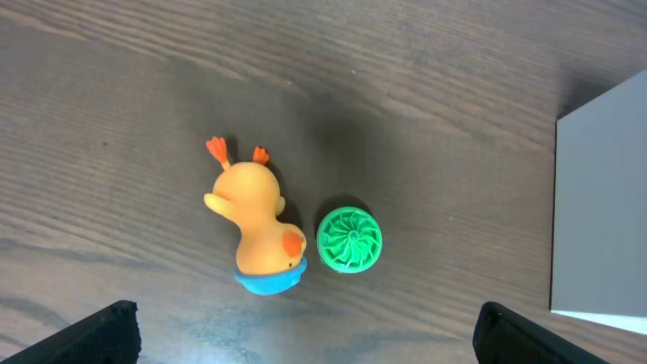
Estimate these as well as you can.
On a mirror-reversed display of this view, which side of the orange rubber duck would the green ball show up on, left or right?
Left.
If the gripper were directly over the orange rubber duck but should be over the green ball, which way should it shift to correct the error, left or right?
Right.
